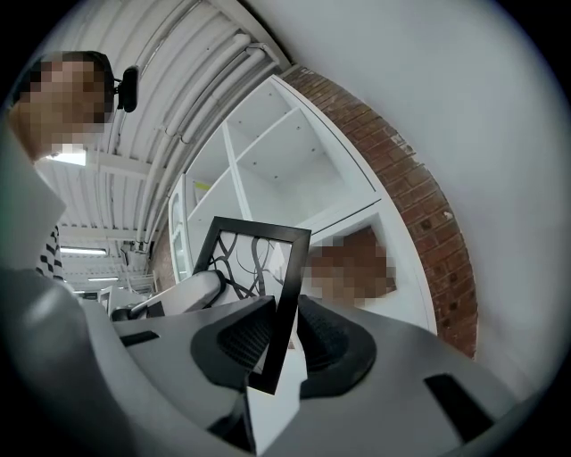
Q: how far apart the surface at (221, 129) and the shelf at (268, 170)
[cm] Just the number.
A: 34.7
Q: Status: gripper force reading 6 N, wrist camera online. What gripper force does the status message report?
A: 6 N
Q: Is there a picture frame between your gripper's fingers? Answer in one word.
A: Yes
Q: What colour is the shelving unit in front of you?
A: White
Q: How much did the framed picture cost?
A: I can't tell its price from a photo.
